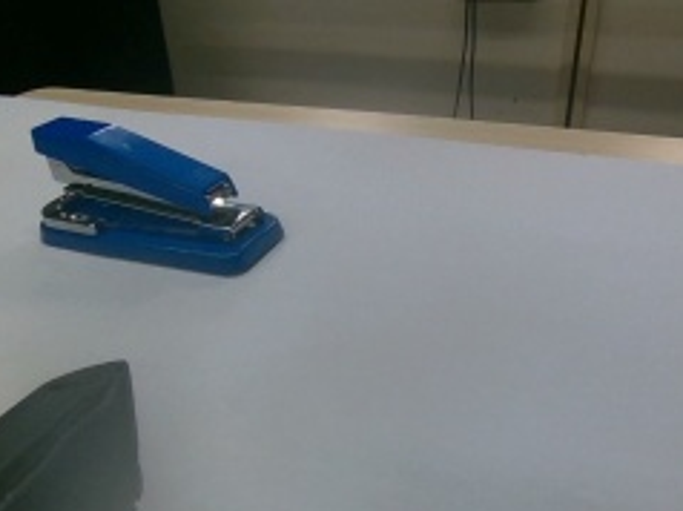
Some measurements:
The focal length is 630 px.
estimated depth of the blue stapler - 31.5 cm
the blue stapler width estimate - 5.5 cm
